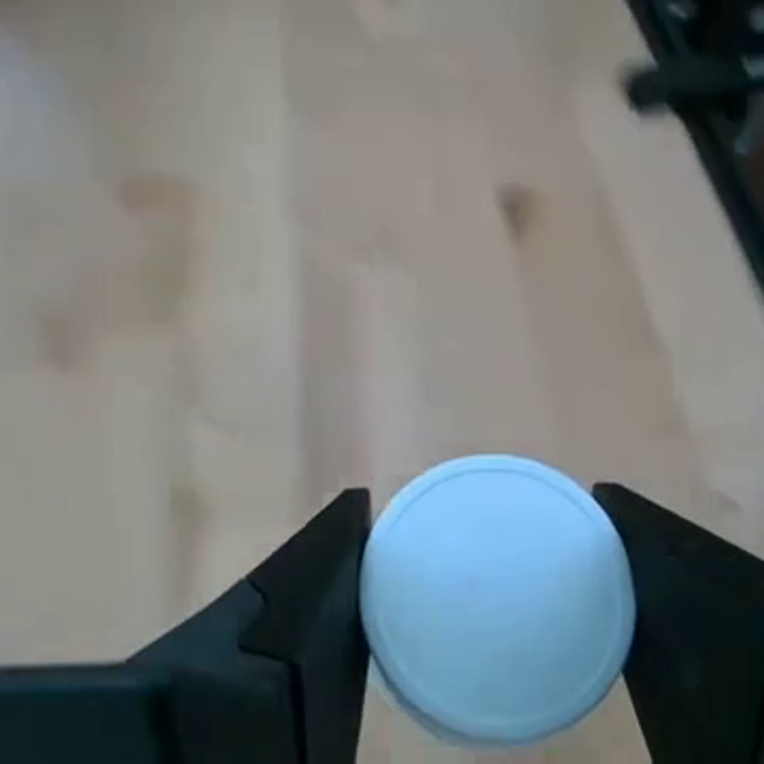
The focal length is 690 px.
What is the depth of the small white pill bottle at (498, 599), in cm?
8.6
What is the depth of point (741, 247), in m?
0.282
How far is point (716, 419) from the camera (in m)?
0.246
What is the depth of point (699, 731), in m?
0.073
